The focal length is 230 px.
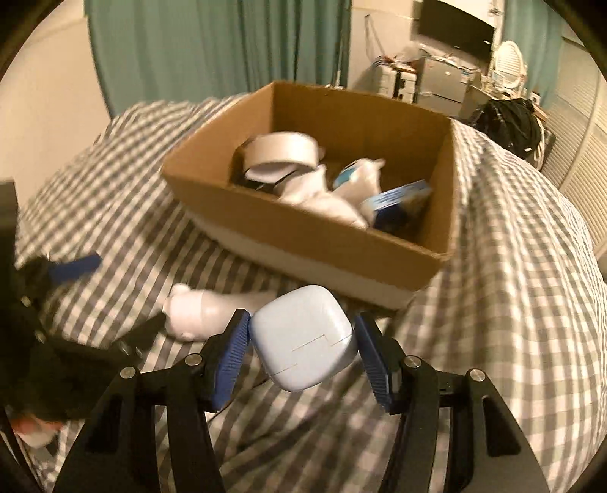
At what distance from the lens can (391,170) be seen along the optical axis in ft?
0.895

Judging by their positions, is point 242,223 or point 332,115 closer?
point 242,223

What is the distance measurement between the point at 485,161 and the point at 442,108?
168.9 cm

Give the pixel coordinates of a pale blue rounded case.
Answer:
[304, 338]

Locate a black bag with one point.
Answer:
(508,118)

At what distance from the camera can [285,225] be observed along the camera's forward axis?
14.5cm

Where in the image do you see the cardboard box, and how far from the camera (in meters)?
[315, 235], 0.141 meters

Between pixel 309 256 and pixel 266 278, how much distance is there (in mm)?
76

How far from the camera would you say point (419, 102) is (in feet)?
4.419

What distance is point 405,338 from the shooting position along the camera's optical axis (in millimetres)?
161

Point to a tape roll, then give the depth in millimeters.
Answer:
(281, 152), 215 millimeters

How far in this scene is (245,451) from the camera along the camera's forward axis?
122 millimetres

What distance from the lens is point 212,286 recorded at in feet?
0.725

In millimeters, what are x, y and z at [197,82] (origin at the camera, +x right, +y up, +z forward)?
(-628, 1034, 1016)

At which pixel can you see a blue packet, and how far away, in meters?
(402, 197), 0.202 meters

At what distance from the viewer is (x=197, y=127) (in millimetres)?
332

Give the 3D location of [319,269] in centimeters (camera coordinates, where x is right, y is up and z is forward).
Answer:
(1.3, -1.1, 17.9)

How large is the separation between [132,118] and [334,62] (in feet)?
6.729

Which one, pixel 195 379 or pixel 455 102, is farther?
pixel 455 102

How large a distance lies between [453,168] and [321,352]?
163 millimetres

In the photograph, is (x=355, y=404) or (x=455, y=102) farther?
(x=455, y=102)

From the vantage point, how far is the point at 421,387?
6.0cm
